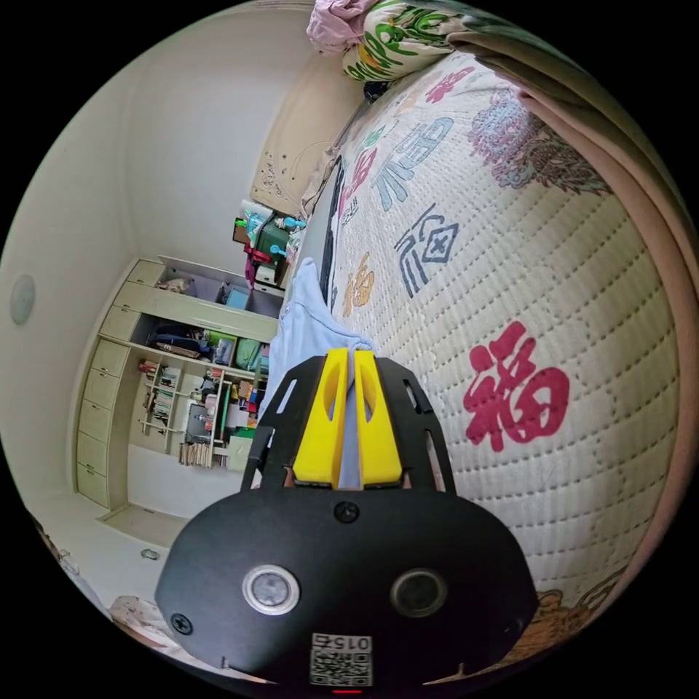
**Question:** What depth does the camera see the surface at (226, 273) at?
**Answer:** 263.8 cm.

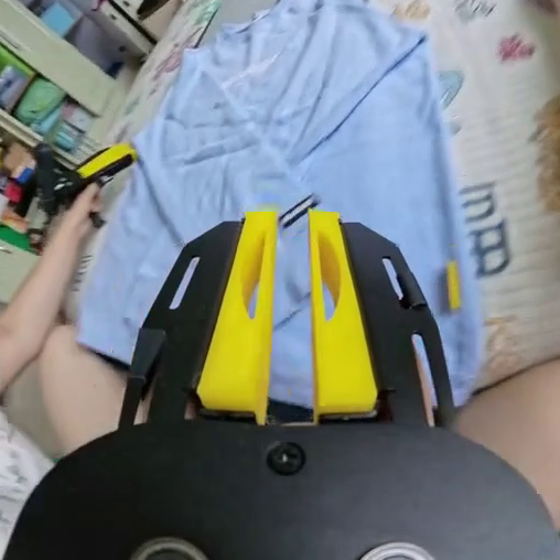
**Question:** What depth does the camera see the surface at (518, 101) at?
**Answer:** 25.3 cm.

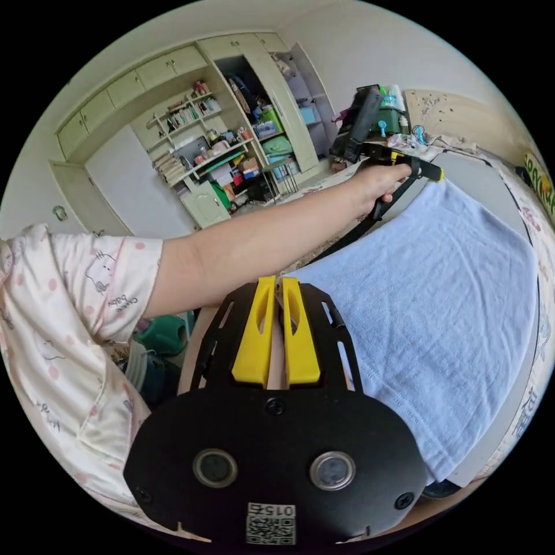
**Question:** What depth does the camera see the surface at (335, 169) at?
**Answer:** 222.7 cm.

